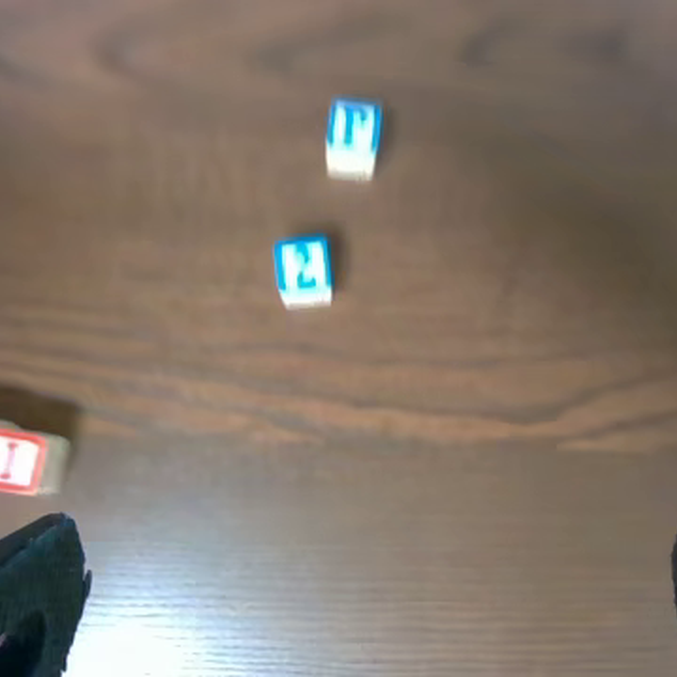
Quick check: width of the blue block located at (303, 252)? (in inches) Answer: 1.2 inches
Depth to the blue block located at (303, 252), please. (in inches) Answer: 13.5 inches
